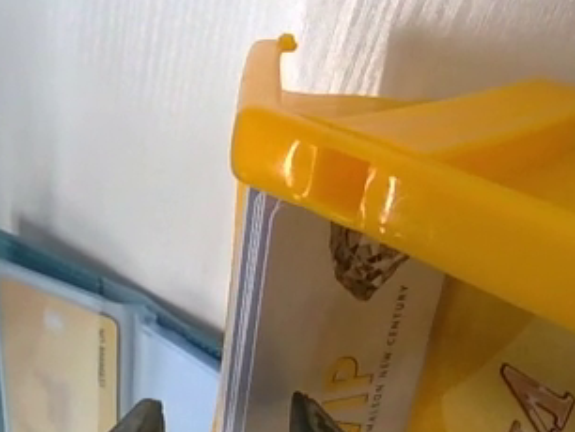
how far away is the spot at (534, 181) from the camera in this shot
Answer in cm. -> 11.9 cm
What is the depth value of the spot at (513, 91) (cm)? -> 13.9 cm
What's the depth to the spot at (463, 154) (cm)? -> 10.3 cm
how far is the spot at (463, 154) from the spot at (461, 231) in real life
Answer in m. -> 0.023 m
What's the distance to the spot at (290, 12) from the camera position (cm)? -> 18.0 cm
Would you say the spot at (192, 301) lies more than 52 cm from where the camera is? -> no
